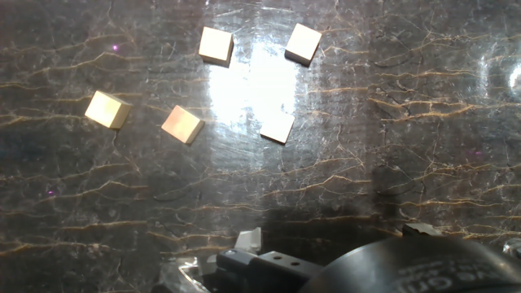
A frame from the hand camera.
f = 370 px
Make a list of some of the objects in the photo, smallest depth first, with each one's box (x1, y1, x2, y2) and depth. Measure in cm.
1. wooden cube: [285, 24, 322, 66], 39.2 cm
2. wooden cube: [199, 27, 234, 67], 39.3 cm
3. wooden cube: [85, 91, 133, 129], 39.3 cm
4. wooden cube: [260, 112, 295, 144], 39.4 cm
5. wooden cube: [161, 106, 204, 144], 39.5 cm

